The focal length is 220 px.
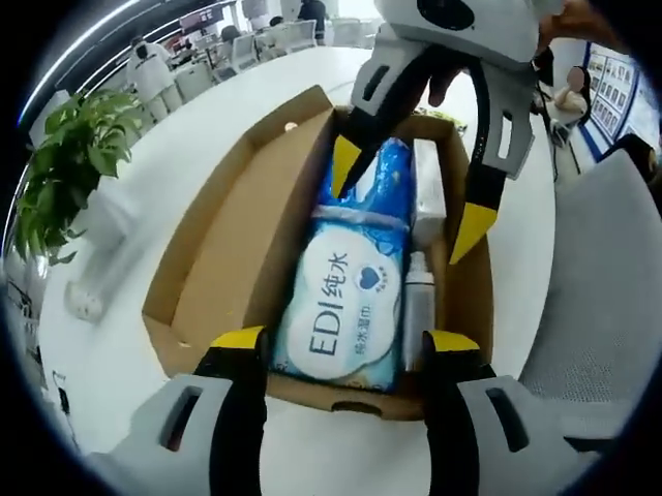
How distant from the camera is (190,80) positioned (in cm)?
173.4

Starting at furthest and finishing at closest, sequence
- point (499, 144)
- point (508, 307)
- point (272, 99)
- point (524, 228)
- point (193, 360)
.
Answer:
point (272, 99), point (524, 228), point (508, 307), point (193, 360), point (499, 144)

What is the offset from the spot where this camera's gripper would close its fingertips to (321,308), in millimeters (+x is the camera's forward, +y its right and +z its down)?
(20, -11, -3)

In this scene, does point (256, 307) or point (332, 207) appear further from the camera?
point (332, 207)

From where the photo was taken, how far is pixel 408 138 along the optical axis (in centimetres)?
24.9

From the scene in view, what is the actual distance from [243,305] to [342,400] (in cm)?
8.3

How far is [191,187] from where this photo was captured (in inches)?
12.34

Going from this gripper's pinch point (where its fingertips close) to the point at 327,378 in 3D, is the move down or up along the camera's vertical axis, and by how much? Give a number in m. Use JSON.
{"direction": "down", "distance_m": 0.042}

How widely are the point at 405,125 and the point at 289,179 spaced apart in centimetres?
16.2

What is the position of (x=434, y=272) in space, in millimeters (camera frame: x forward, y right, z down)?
(212, 98, 34)

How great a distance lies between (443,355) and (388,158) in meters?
0.20

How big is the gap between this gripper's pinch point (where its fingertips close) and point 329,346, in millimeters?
23

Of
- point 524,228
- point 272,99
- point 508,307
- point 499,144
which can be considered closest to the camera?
point 499,144

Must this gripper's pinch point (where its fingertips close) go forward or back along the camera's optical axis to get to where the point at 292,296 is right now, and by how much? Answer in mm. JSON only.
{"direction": "forward", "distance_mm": 48}

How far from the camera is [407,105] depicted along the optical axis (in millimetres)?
118

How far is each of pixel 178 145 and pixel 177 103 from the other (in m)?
2.42

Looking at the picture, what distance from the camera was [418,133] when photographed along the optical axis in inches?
9.43

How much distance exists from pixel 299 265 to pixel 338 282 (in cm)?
3.7

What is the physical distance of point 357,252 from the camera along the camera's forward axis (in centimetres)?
16.1

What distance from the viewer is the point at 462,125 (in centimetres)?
36.5

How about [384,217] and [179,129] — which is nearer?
[384,217]

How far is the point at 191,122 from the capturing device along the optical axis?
473mm

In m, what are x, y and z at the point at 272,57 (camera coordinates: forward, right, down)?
(2.218, -0.974, -2.610)

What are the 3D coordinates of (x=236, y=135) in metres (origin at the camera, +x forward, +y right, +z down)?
(0.382, -0.216, -0.215)

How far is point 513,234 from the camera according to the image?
0.23m

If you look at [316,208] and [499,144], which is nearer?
[499,144]
